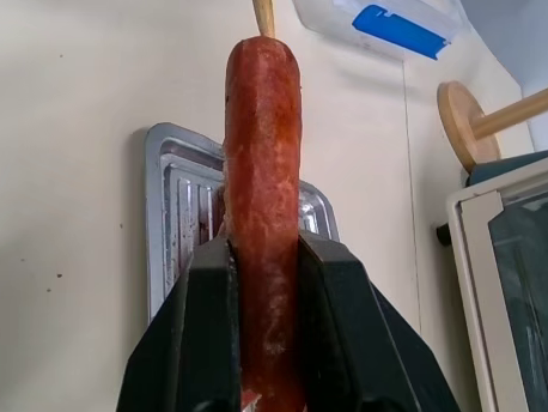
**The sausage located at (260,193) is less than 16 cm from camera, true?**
yep

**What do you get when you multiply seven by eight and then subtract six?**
Fifty

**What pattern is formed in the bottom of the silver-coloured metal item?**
It has a row of raised, parallel ridges.

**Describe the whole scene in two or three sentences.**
A black gripper holds a reddish sausage on a wooden stick above a pale surface. A ridged metal tray lies behind it. A clear container with a blue part, a round wooden base with a rod, and a light-framed appliance with a dark glass front are off to the upper and right side.

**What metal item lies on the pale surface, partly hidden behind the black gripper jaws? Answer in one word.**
Tray

